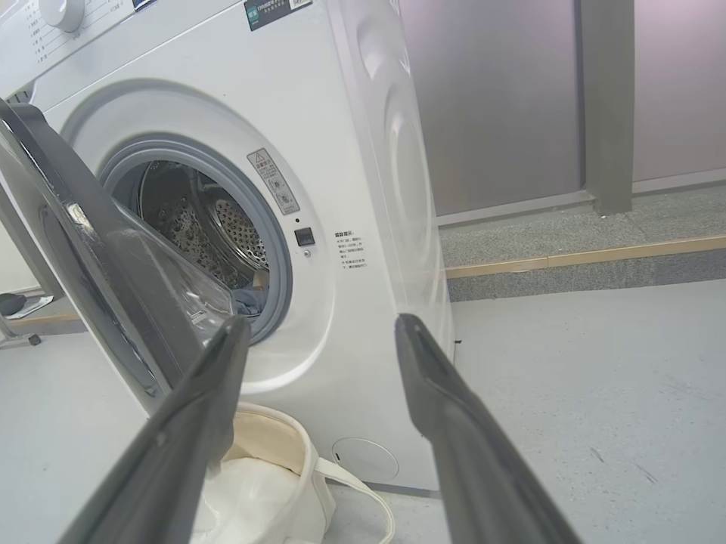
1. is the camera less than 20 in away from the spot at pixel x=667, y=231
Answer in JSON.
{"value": false}
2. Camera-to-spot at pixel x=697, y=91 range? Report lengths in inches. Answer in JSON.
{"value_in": 41.4}
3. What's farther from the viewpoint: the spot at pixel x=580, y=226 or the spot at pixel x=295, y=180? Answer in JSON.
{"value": "spot at pixel x=580, y=226"}
